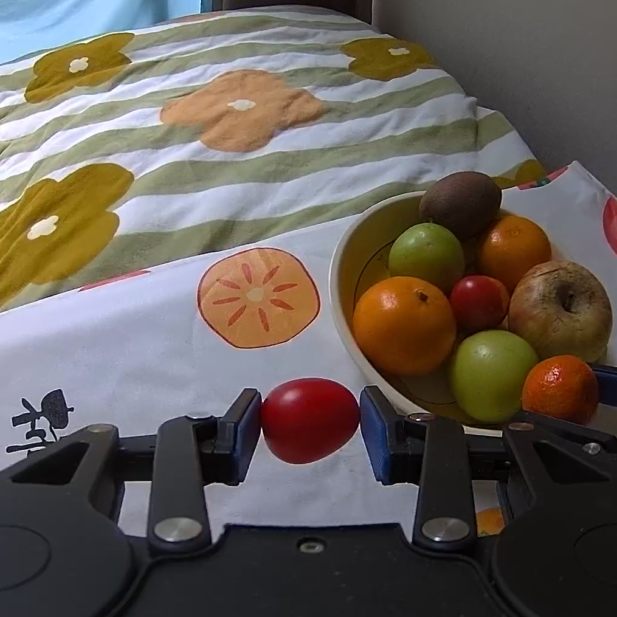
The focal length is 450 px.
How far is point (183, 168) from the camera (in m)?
0.65
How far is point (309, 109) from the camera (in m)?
0.79
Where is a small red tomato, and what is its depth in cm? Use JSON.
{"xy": [311, 416], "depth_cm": 13.5}
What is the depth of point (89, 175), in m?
0.64
